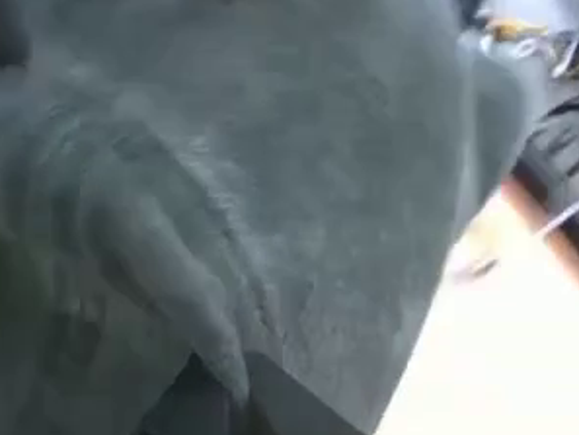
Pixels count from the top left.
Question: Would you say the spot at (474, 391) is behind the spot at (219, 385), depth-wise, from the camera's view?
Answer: Yep

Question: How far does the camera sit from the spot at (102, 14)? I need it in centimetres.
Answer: 12.3

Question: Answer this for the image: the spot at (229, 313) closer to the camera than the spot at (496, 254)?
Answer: Yep

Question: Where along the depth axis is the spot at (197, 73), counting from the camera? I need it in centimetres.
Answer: 12.7

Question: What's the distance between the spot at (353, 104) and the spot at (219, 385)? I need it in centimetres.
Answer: 7.7

